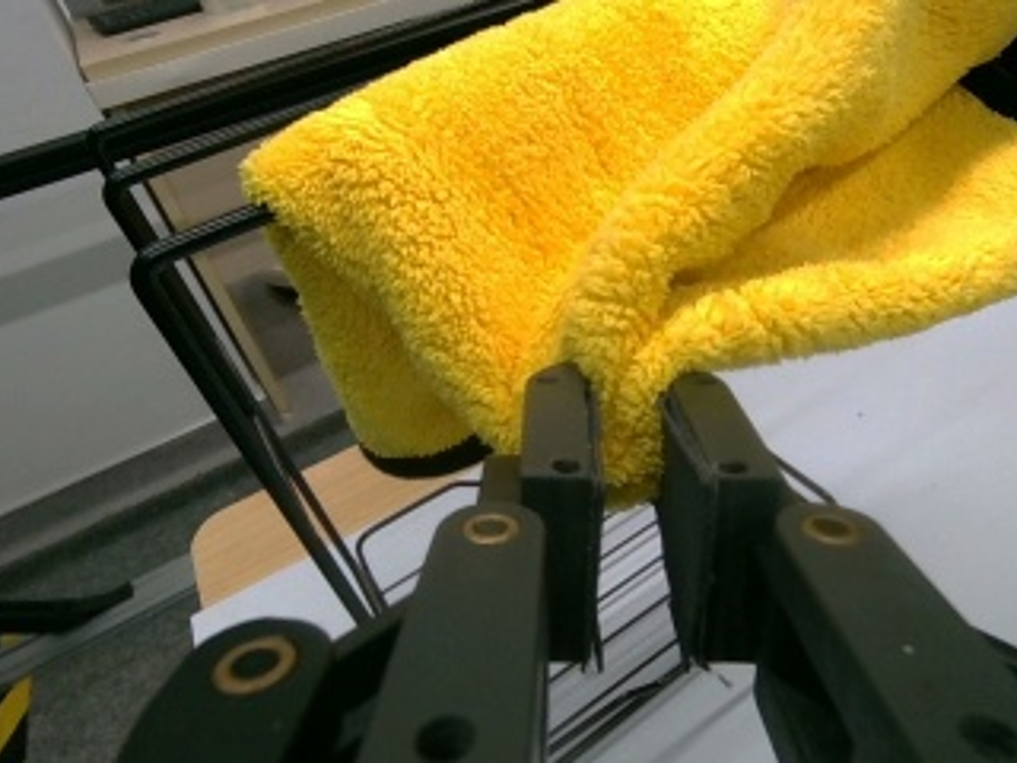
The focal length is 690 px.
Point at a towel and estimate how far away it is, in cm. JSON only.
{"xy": [703, 205], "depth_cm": 9.9}
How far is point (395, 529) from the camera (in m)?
0.41
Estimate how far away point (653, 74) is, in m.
0.13
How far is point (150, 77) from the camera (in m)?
1.06
